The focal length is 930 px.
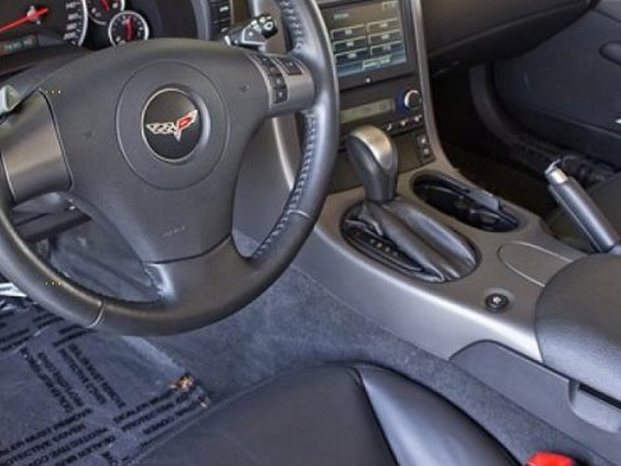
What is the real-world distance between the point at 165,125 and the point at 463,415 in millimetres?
551

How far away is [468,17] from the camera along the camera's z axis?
183 centimetres

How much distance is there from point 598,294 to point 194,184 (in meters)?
0.52

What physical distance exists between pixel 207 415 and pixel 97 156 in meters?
0.42

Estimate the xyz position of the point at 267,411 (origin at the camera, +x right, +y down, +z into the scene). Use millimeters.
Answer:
(-55, 229, 1189)

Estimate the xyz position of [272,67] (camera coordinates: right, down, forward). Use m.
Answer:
(-0.04, -0.20, 1.09)

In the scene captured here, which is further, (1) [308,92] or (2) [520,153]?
(2) [520,153]

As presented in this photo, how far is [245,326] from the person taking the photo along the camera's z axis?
1.57 metres

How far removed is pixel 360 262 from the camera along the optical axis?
4.43 feet

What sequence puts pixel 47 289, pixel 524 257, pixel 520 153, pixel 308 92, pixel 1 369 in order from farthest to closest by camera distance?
pixel 520 153 → pixel 1 369 → pixel 524 257 → pixel 308 92 → pixel 47 289

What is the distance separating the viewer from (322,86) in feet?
3.69

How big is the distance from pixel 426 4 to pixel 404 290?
667 millimetres

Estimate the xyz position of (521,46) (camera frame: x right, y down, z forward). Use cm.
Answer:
(47, -42, 207)

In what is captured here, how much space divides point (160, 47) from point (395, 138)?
0.69m

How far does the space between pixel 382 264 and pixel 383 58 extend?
422mm

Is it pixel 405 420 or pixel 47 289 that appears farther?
pixel 405 420

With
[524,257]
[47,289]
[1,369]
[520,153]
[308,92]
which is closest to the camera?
[47,289]

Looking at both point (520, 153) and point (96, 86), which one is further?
point (520, 153)

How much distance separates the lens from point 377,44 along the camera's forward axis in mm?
1562

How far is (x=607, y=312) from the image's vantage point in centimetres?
112

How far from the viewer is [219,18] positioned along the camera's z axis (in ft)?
4.27

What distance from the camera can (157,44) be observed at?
1.01 meters

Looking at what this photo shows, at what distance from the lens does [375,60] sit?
156 cm
